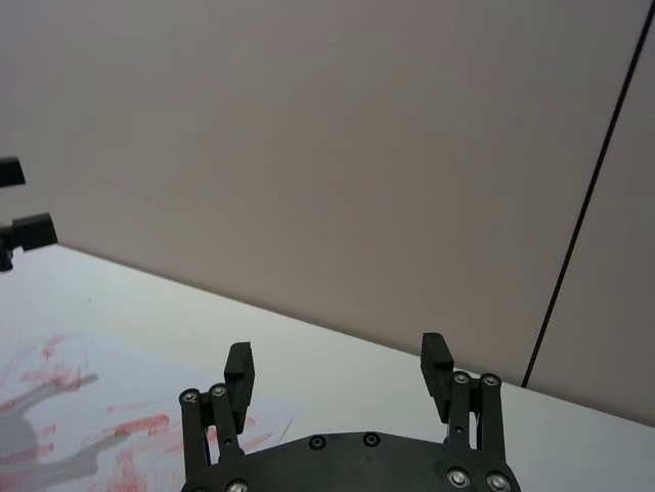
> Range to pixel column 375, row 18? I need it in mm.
399 millimetres
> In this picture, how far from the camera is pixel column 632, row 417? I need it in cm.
42 centimetres
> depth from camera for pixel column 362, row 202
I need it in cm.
45 centimetres
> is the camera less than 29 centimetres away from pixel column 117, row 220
no
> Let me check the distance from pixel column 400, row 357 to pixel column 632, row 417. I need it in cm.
25 centimetres
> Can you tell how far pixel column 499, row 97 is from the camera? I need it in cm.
38 centimetres
